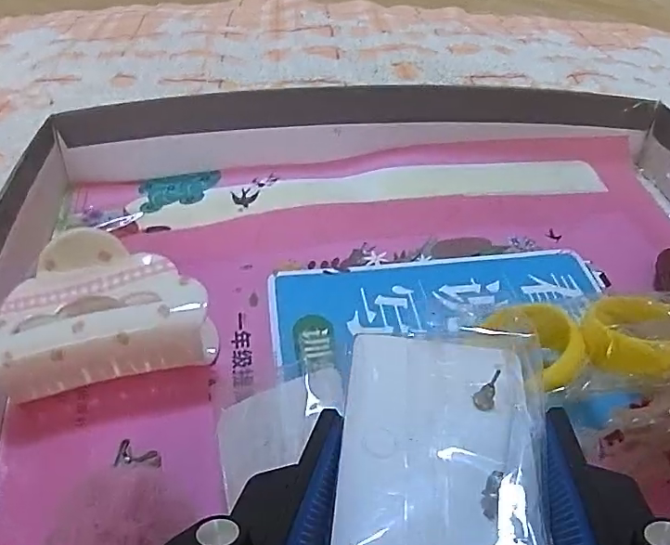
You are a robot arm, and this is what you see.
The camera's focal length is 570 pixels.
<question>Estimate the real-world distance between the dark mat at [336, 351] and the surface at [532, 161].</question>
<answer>not in view</answer>
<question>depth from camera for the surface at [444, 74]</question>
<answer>33.3 cm</answer>
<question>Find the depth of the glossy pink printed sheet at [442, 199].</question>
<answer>24.3 cm</answer>
